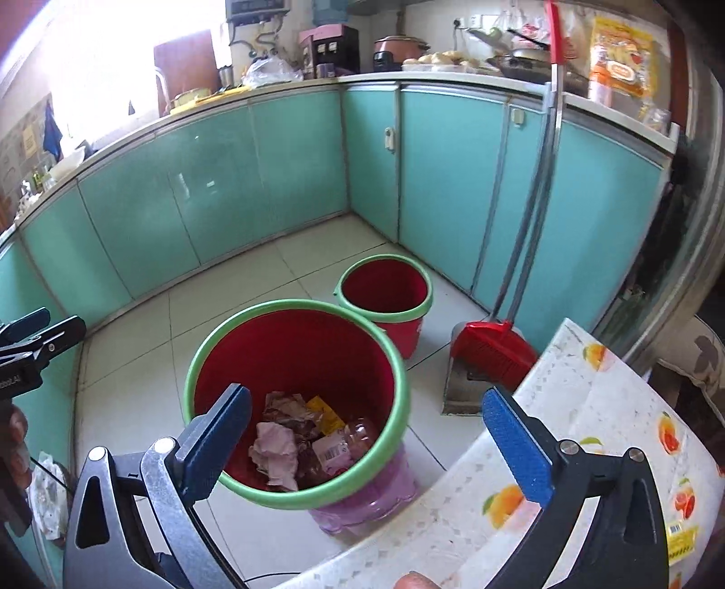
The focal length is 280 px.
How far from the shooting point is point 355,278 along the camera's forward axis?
78.1 centimetres

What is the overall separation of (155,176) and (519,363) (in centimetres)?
143.8

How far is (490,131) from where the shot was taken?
0.584 m

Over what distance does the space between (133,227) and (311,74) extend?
3.603 feet

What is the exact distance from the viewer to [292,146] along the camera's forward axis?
1091 mm

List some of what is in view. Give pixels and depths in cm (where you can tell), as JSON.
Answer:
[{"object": "red bin", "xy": [297, 403], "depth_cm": 41.9}, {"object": "crumpled trash", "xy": [290, 446], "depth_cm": 34.6}, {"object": "table", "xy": [589, 431]}]

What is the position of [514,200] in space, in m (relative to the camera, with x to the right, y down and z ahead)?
(0.406, -0.283, 0.634)

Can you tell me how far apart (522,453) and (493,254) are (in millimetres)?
824

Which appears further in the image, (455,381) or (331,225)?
(331,225)

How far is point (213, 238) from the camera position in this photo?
1.154 meters

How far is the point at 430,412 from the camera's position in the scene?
721mm

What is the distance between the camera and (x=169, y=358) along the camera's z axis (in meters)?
0.868

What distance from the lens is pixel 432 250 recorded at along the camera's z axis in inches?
41.20

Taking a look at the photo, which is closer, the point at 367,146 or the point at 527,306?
the point at 527,306

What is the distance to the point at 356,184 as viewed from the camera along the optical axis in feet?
4.281

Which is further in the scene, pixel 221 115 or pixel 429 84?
pixel 221 115

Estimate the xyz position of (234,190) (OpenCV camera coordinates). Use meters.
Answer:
(-0.570, -0.513, 1.071)

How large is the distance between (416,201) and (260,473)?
38.52 inches
